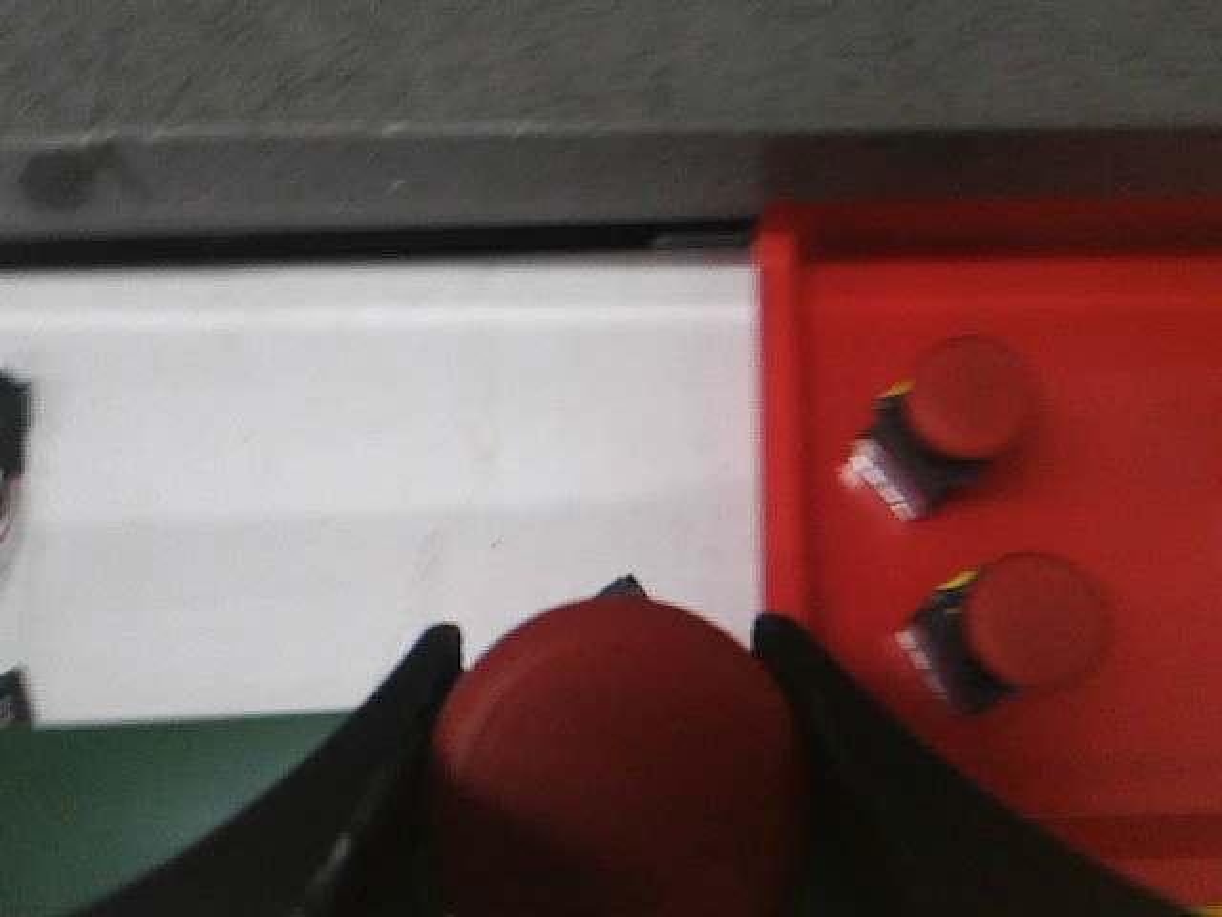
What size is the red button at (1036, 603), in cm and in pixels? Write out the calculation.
True size ≈ 3.6 cm
Edge pixels: (1036, 554), (1036, 688)
Apparent size = 688 - 554 = 134 px
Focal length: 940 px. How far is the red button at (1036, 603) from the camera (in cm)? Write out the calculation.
Distance = focal length * true size / apparent size = 940 * 3.6 / 134 = 25.3 cm
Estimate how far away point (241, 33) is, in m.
0.313
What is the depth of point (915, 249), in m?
0.370
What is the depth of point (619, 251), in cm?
38.9
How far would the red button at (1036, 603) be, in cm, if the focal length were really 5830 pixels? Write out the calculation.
Distance = focal length * true size / apparent size = 5830 * 3.6 / 134 = 156.6 cm
